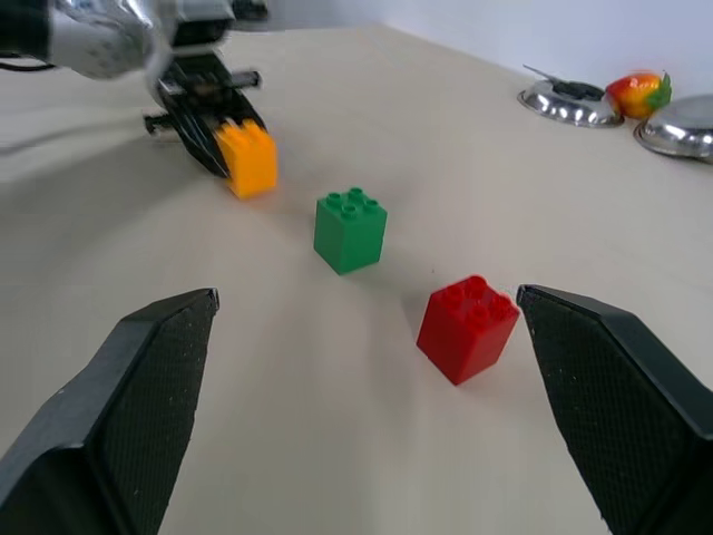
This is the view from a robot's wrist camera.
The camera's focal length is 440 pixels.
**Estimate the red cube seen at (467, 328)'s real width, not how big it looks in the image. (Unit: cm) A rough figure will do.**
5 cm.

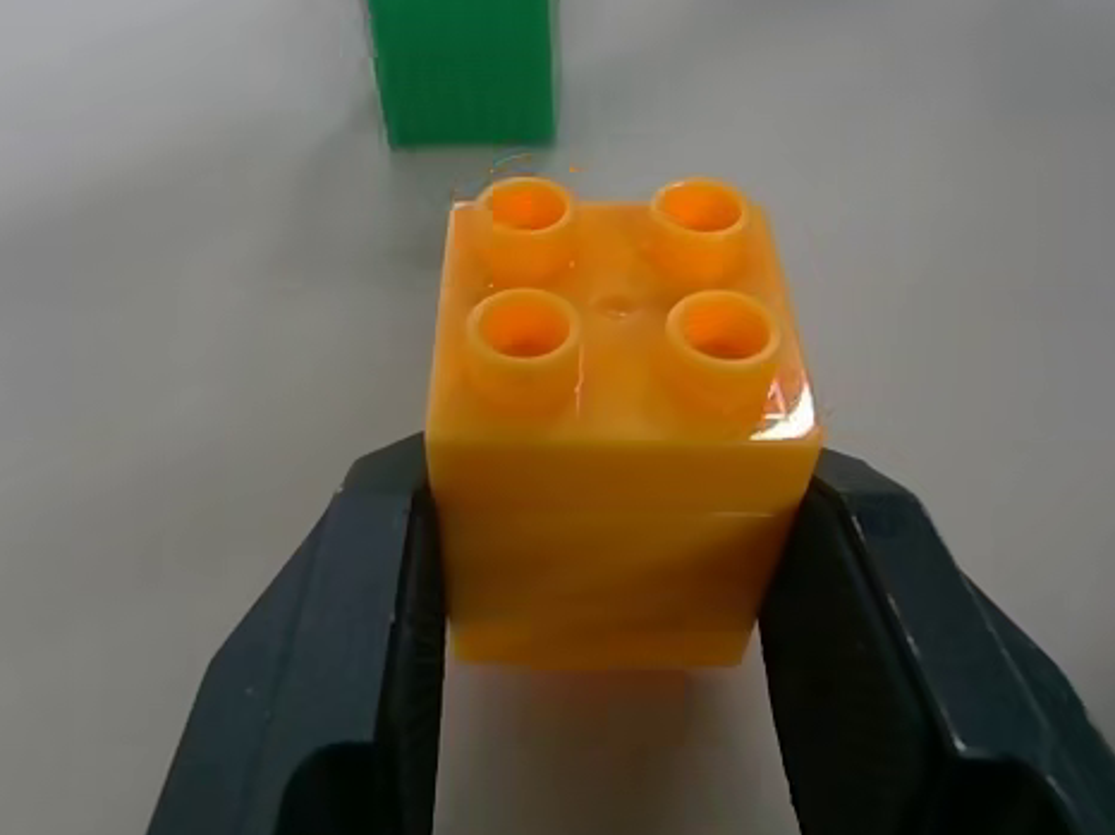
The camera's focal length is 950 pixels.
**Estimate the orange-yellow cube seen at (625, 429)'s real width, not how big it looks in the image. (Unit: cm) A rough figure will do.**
3 cm.

